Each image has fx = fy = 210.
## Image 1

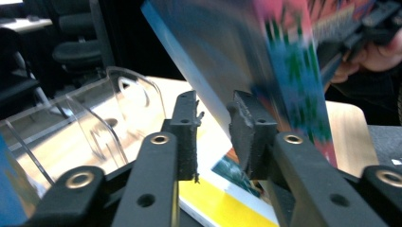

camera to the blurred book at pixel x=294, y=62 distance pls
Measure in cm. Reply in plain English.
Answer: I'd estimate 10.9 centimetres.
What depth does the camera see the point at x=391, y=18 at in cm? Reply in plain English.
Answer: About 15.9 centimetres.
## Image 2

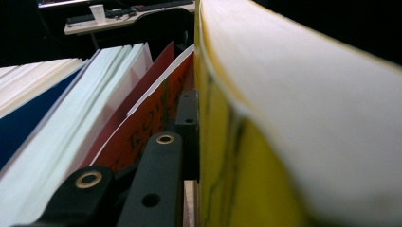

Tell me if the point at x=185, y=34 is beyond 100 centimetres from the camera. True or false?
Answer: true
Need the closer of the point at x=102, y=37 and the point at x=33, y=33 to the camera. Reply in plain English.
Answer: The point at x=33, y=33, by the look of it.
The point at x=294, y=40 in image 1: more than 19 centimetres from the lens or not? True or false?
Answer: false
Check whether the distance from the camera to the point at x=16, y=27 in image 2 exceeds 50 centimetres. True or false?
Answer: true
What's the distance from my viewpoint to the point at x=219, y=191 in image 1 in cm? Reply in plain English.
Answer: 24.3 centimetres or so.
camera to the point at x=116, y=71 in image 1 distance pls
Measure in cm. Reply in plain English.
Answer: I'd say 34.3 centimetres.
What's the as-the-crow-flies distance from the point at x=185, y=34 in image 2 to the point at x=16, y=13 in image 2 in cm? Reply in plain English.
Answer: It's about 108.4 centimetres.
